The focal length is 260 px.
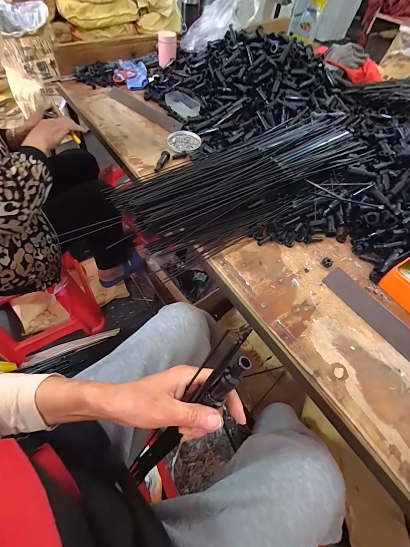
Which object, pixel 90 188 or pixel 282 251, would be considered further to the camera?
pixel 90 188

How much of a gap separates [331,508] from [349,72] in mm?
1298

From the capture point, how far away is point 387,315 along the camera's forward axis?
456 millimetres

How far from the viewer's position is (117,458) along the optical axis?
1.418 feet

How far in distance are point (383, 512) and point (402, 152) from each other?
916 mm

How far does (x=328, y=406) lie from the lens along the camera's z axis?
40.9cm

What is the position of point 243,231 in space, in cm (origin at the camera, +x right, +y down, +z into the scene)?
(7.7, -8.9, 54.0)

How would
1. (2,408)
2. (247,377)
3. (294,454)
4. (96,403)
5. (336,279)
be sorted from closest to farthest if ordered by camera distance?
(96,403) < (2,408) < (294,454) < (336,279) < (247,377)

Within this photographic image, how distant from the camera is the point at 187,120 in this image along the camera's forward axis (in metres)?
0.75

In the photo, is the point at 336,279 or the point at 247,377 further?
the point at 247,377

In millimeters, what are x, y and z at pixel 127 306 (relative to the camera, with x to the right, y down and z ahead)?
(-359, 148, 1210)

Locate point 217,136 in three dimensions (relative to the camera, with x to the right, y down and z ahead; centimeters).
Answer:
(3.4, -38.1, 70.6)

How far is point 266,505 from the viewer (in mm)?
379

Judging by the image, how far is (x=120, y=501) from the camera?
1.311 ft

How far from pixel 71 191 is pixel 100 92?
13.90 inches

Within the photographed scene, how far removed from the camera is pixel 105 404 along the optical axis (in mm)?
292

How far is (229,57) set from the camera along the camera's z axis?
770 mm

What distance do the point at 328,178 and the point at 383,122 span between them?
34.8 cm

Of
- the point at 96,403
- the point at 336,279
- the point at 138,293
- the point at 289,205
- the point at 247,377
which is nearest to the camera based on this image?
the point at 96,403

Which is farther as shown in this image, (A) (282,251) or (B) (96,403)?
(A) (282,251)

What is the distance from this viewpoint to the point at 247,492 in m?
0.39

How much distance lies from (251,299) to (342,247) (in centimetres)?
24.0

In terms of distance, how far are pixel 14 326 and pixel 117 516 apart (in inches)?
44.22
